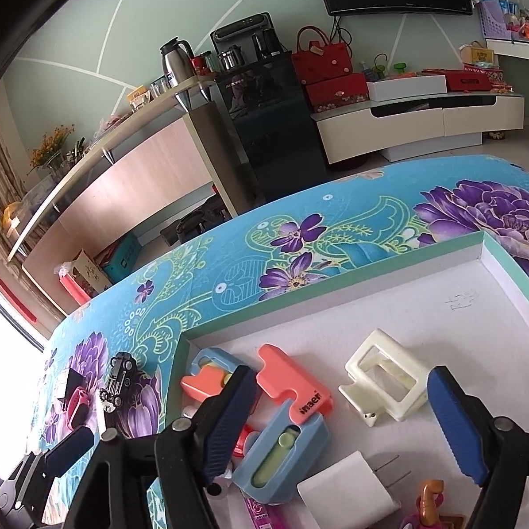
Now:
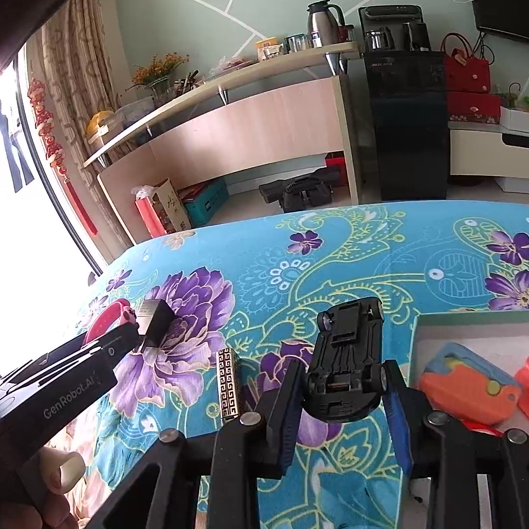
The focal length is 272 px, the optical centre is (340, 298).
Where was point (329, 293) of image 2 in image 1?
[153, 329]
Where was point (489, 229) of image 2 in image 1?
[278, 224]
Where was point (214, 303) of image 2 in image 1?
[99, 358]
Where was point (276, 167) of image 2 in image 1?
[174, 208]
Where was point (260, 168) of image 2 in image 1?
[160, 213]
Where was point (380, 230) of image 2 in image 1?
[190, 262]
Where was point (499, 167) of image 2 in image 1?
[376, 141]
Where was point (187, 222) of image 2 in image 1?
[109, 284]
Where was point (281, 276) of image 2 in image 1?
[130, 324]
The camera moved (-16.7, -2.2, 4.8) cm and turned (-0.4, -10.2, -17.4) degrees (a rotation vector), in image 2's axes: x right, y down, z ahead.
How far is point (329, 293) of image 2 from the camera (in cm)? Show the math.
In image 1: (153, 329)
Lens distortion: too large to triangulate
Depth ≈ 26.3 cm
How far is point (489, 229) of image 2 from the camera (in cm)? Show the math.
In image 1: (278, 224)
Lens distortion: too large to triangulate
Depth ≈ 28.5 cm
